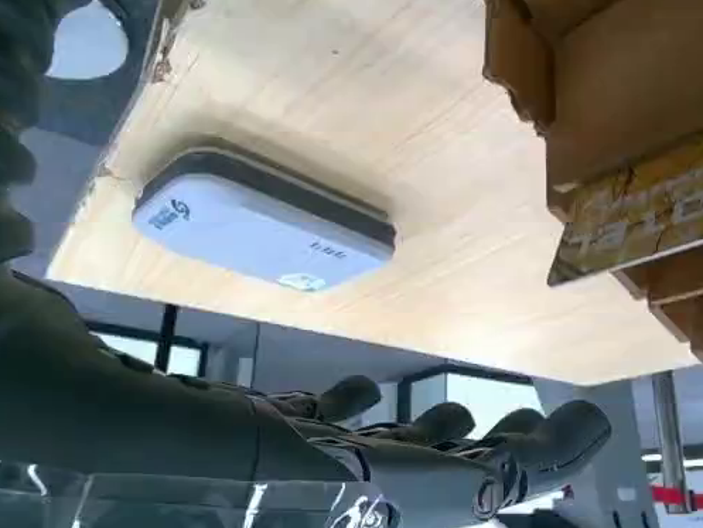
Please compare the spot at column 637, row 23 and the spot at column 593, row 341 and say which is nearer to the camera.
The spot at column 637, row 23
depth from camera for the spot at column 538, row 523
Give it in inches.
57.1 inches
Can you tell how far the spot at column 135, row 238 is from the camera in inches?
16.4 inches
